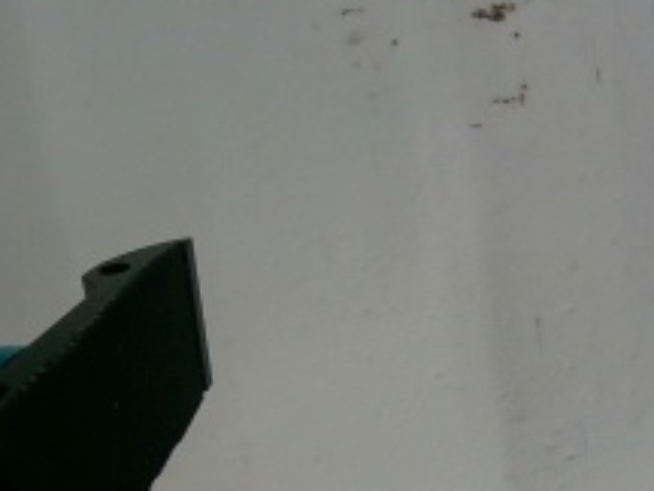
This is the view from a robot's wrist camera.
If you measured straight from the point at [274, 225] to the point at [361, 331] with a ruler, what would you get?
5.6cm
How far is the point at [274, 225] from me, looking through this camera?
27.2cm
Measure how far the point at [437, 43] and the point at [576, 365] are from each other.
14.4cm
